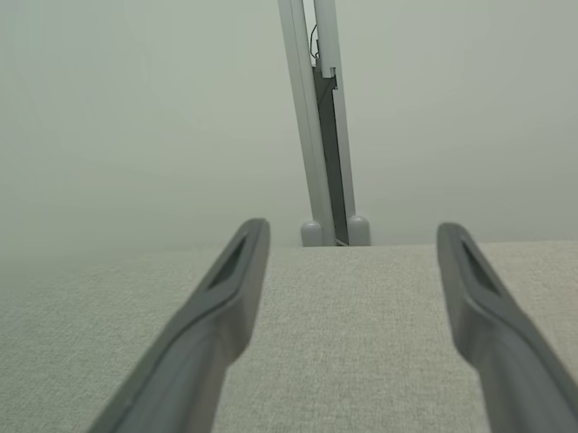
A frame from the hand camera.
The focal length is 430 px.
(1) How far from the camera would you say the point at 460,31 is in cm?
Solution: 61.5 cm.
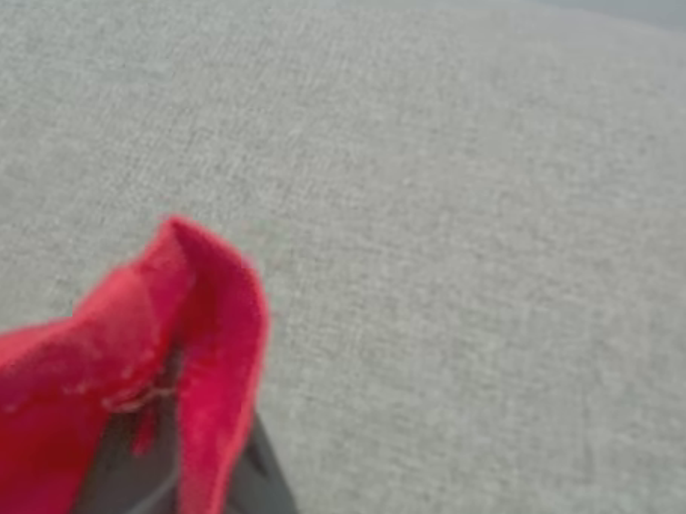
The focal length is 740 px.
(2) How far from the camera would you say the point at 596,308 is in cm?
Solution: 18.5 cm.
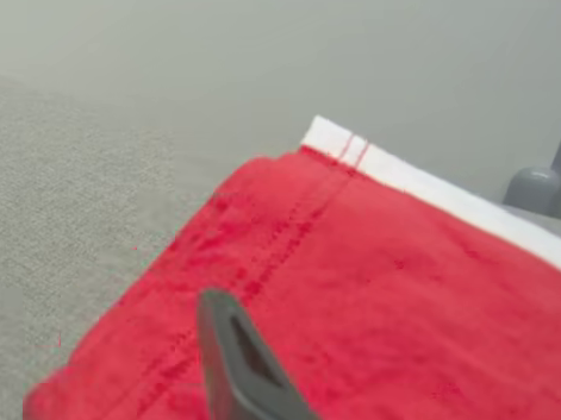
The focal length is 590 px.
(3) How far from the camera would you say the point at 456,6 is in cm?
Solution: 61.8 cm.
